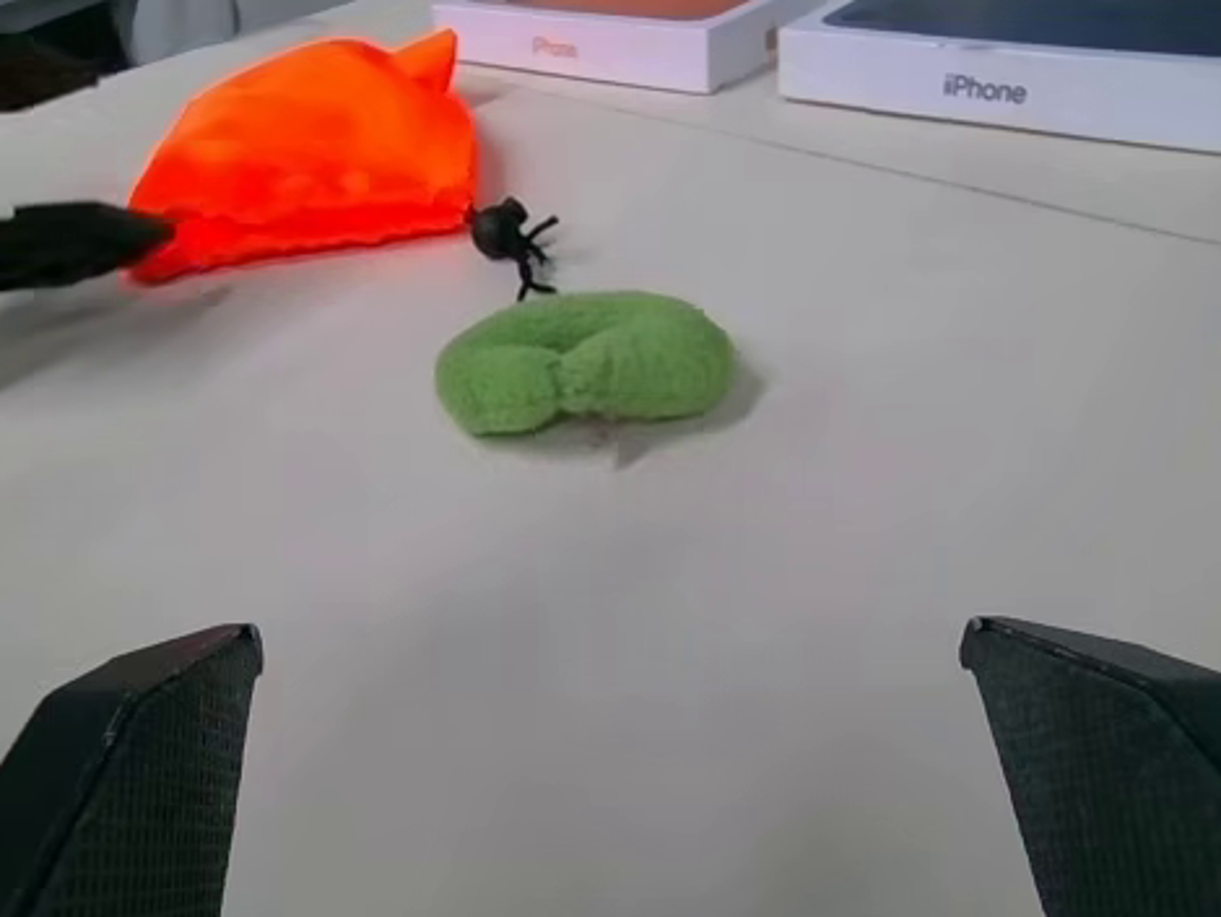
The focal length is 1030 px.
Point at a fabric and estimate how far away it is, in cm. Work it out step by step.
Location: (339, 144)
Endpoints: (143, 178), (471, 122)
Apparent size = √((471 - 143)² + (178 - 122)²) = 333 px
True size ≈ 12.2 cm
Depth = focal length × true size / apparent size = 1030 × 12.2 / 333 = 37.7 cm
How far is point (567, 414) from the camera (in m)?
0.255
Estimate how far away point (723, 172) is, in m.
0.369
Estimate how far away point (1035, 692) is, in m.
0.089
